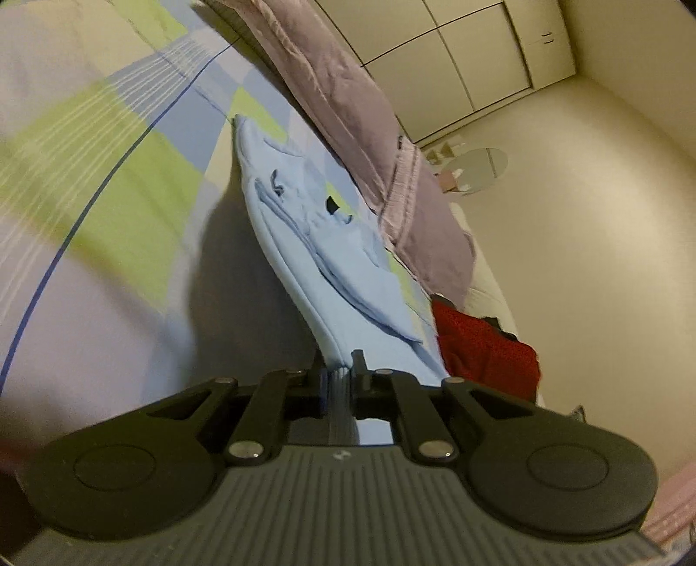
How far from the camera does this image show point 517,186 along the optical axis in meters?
1.94

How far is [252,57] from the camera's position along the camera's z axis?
581 mm

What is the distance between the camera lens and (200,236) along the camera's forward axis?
24.0cm

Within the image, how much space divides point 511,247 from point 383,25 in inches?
68.99

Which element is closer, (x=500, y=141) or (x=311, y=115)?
(x=311, y=115)

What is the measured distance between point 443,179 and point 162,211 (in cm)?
225.2

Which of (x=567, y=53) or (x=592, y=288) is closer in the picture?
(x=592, y=288)

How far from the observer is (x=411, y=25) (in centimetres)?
171.4

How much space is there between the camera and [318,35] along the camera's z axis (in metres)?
0.60

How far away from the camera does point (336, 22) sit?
164.4cm

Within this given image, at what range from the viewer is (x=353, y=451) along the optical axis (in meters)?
0.06

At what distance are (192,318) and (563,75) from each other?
3.44 meters

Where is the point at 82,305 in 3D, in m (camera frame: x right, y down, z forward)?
(-0.134, 0.012, 0.122)

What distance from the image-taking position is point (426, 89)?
2.16m

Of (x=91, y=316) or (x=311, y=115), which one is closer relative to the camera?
(x=91, y=316)

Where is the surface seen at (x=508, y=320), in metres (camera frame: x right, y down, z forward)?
(0.797, 0.185, 1.431)

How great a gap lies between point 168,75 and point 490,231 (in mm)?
1971
